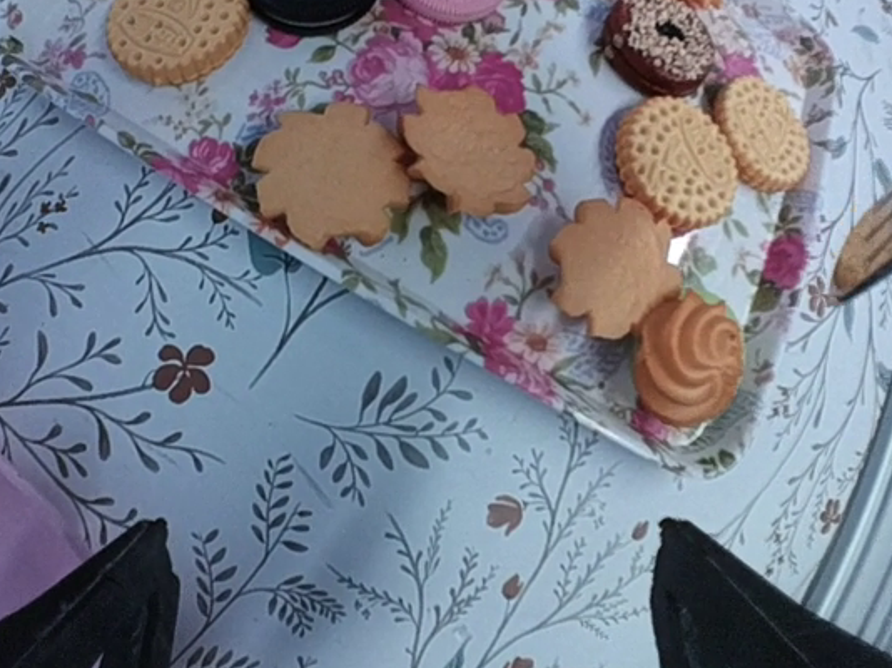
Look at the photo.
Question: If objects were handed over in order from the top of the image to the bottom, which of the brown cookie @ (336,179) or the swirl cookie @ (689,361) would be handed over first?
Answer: the brown cookie

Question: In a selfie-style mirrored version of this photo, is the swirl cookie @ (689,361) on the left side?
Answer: yes

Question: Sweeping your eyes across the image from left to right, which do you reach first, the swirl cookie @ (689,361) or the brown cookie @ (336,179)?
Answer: the brown cookie

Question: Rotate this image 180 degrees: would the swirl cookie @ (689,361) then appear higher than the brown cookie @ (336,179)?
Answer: yes

